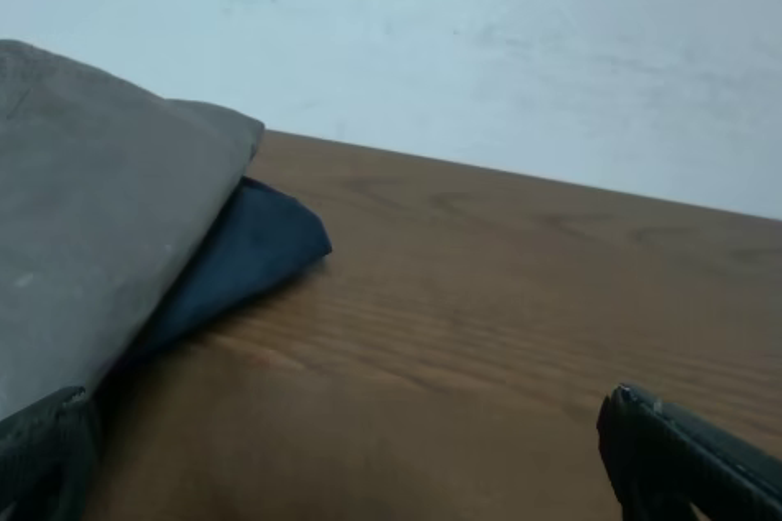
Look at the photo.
Question: The grey garment at 28,183: how far in front of the fingers, along the direction the hand points?
Answer: 0.16 m.

Question: How far from the camera would you say the blue garment at 266,240 is?
Answer: 0.34 m.

Question: sideways move needed to align with the grey garment at 28,183?
Answer: Left: 0.15 m.

Question: Measure the sideways offset of the blue garment at 266,240 from the jaws.
Answer: Left: 0.05 m.

